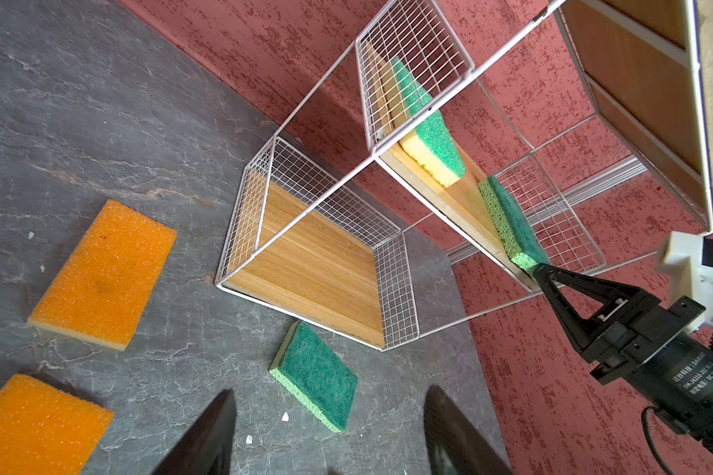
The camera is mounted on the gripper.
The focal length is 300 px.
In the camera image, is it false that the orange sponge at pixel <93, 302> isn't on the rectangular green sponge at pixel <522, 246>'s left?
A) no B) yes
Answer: B
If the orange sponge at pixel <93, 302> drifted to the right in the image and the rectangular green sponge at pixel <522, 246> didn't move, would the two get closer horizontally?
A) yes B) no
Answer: A
